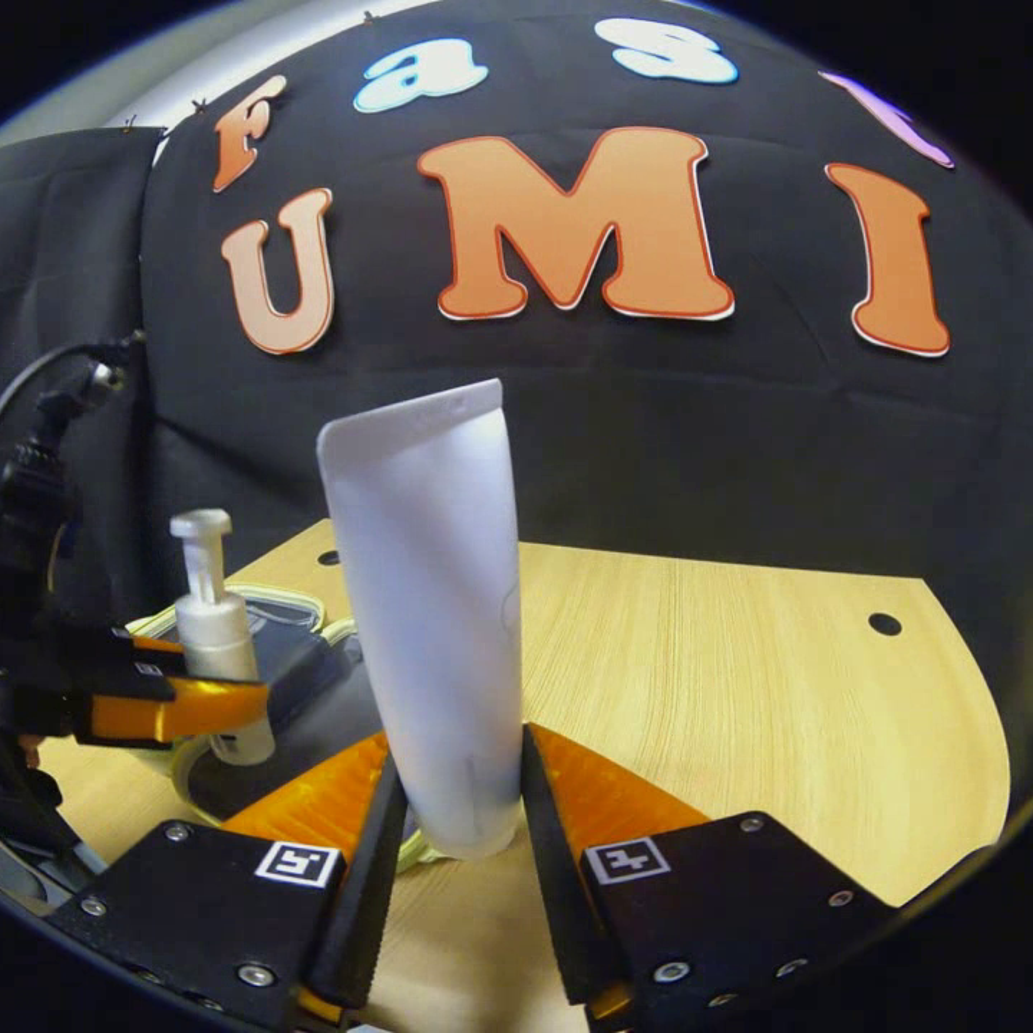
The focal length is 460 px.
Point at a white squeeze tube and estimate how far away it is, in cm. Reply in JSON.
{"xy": [434, 601], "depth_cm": 8.4}
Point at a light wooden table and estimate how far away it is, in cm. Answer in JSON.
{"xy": [752, 689], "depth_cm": 37.1}
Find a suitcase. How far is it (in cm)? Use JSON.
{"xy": [280, 675], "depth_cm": 39.6}
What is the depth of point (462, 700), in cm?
9.3
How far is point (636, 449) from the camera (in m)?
0.55
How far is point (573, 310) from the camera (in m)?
0.48
